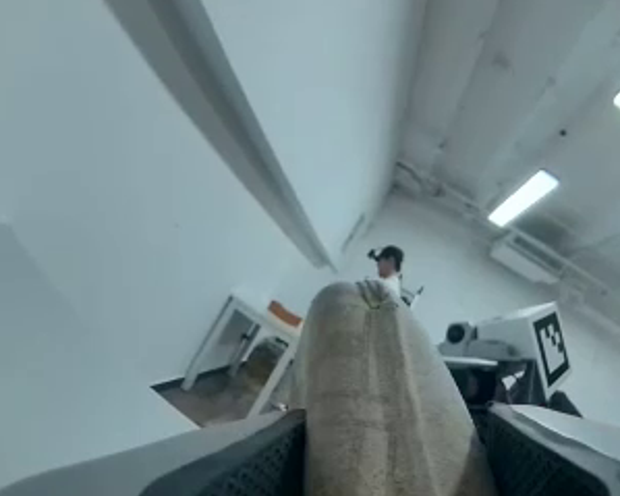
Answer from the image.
Question: How far from the camera would you say the spot at pixel (x=208, y=127) is in metres? Tell me briefly.
Answer: 1.3 meters, roughly.

Question: How do the spot at pixel (x=589, y=173) and the spot at pixel (x=357, y=256) compare, which is closer to the camera? Tell me briefly.
Answer: The closer one is the spot at pixel (x=589, y=173).

Question: Need depth of the spot at pixel (x=254, y=331) from the camera. Give it in metres. Tell me briefly.
Answer: Depth: 3.1 meters.

Question: I need to know which of the spot at pixel (x=233, y=393) and the spot at pixel (x=600, y=374) is farther from the camera. Tell me briefly.
Answer: The spot at pixel (x=600, y=374) is further away.

Question: camera to the spot at pixel (x=171, y=131) distance pls
Give it in metres. Tell me briefly.
Answer: Around 1.1 meters.

Question: How far is the spot at pixel (x=233, y=393) away from the spot at pixel (x=208, y=127) in metres? Tell me briefly.
Answer: Straight line: 2.3 meters.

